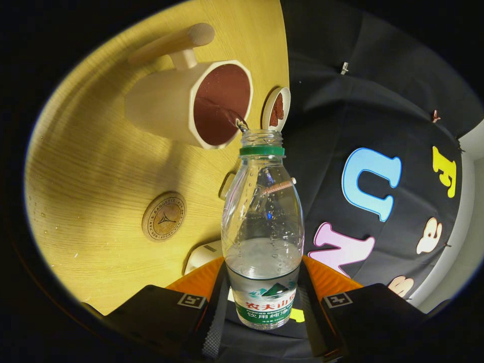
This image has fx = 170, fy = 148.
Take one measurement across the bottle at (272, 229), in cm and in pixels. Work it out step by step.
True span: about 5.5 cm
Edges: (221, 229), (303, 229)
Apparent span = 303 - 221 = 82 px
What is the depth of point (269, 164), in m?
0.10
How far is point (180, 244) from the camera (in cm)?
27.6
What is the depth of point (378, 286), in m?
0.06
